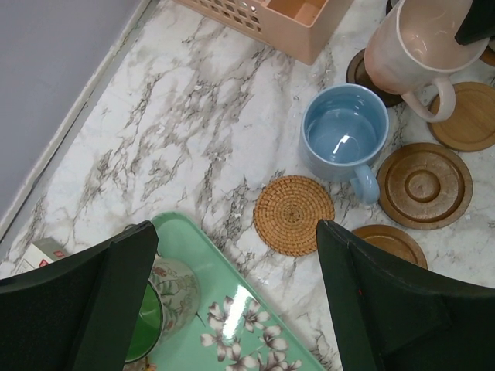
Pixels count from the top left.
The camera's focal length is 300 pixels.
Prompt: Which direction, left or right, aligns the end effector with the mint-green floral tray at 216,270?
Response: left

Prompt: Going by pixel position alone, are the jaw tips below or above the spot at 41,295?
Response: Above

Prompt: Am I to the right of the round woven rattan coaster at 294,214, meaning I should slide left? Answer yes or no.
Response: No

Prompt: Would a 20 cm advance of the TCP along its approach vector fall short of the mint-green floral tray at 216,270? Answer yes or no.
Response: No

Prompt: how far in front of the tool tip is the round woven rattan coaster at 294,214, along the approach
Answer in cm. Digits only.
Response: 15.2

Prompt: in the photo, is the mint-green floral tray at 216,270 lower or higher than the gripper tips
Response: Lower

